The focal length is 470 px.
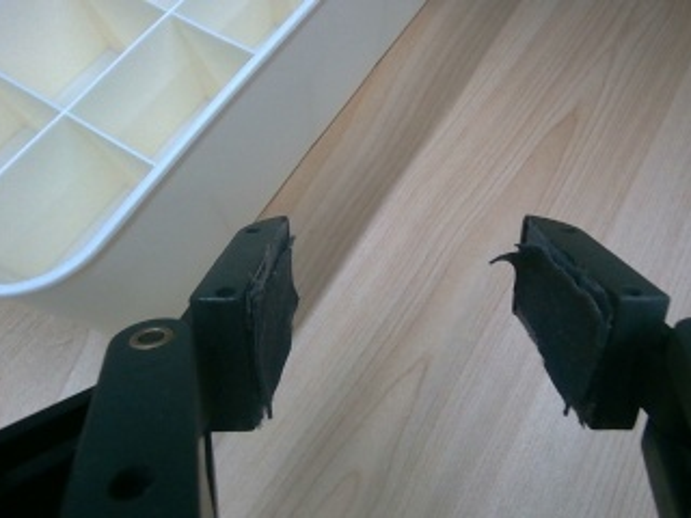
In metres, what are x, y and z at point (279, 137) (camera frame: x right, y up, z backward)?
(-0.025, 0.046, -0.178)

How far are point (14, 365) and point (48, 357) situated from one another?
0.042 ft

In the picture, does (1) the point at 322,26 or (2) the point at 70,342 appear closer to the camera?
(1) the point at 322,26

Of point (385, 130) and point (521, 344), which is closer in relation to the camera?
point (521, 344)

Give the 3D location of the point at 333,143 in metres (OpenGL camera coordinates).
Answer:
(-0.005, 0.054, -0.221)

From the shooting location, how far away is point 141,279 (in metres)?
0.147

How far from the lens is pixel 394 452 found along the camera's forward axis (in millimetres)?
170

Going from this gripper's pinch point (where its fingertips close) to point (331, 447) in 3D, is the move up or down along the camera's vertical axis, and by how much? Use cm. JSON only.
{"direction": "down", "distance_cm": 7.3}

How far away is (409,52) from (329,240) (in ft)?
0.373

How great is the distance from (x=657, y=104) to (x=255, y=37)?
0.204m

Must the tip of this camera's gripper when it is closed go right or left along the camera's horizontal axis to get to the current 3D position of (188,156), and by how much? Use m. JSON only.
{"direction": "left", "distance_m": 0.054}

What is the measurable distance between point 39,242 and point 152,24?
3.92 inches

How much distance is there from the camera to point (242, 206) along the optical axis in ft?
0.599

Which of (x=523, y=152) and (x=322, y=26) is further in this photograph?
(x=523, y=152)

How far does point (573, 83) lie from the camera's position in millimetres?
230

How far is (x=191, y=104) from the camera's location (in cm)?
22.1

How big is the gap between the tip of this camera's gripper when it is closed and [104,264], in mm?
75

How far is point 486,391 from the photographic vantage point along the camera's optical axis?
0.578 feet

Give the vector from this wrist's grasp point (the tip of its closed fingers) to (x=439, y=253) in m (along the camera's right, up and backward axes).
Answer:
(0.029, -0.002, -0.091)

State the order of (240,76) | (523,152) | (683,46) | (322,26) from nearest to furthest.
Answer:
(240,76) → (322,26) → (523,152) → (683,46)

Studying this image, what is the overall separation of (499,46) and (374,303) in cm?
15.5

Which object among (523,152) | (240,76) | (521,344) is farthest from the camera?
(523,152)

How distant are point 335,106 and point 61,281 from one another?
139 millimetres

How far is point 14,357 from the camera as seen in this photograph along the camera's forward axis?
0.612 ft

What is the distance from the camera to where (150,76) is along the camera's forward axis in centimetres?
19.2

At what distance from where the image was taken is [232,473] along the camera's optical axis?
0.554 ft

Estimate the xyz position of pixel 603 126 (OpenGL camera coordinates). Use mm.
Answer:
(125, 65, -220)
